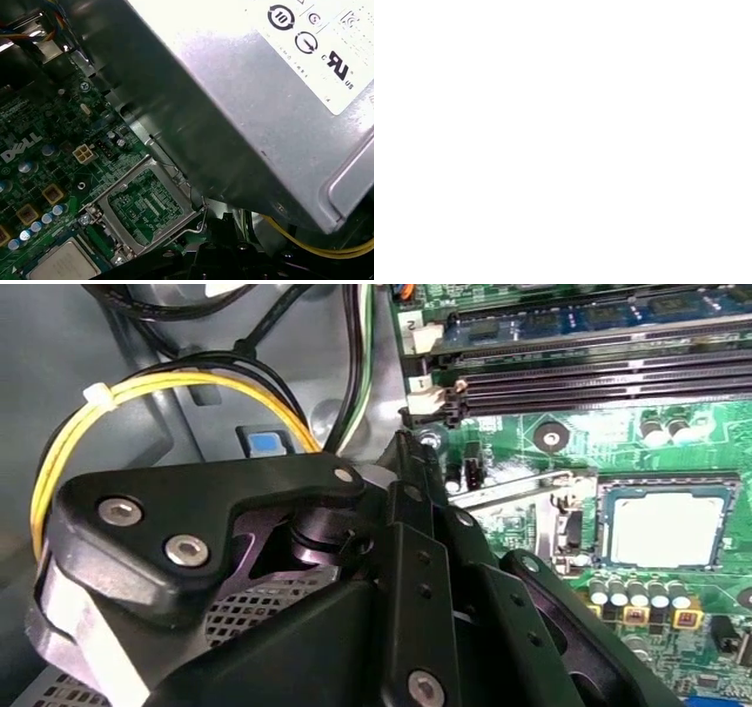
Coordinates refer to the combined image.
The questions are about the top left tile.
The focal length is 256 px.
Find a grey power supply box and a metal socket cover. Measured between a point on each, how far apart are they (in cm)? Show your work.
Grey power supply box: at (258, 86), depth ≈ 5.4 cm
Metal socket cover: at (145, 210), depth ≈ 17.7 cm
Offset in the image plane ≈ 8.5 cm
Depth offset = 17.7 - 5.4 = 12.3 cm
Distance = √(offset in the image plane² + depth offset²) = √(8.5² + 12.3²) = 15.0 cm
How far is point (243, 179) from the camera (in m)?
0.073
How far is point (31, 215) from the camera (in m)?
0.158
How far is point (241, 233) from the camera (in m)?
0.190
